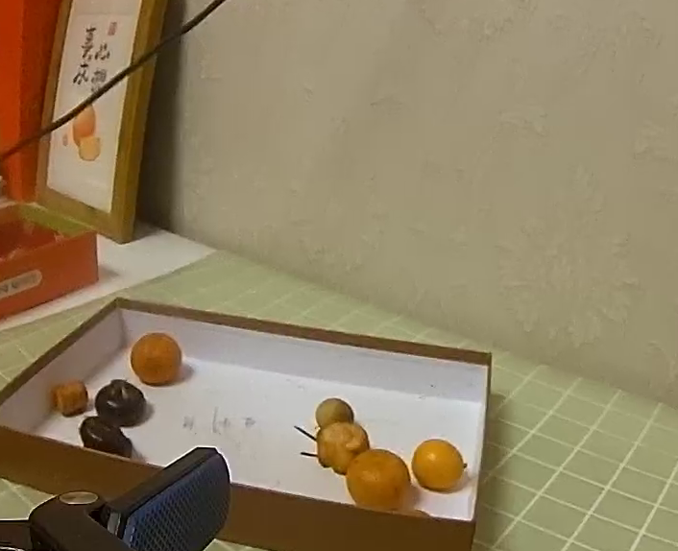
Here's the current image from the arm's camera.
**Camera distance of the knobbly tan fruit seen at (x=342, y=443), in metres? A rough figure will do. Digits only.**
0.47

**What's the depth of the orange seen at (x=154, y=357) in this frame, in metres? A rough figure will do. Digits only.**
0.56

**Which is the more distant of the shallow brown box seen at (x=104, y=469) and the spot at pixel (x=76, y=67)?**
spot at pixel (x=76, y=67)

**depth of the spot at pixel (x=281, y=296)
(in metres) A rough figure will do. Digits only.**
0.75

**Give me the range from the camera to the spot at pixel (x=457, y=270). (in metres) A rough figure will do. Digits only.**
0.70

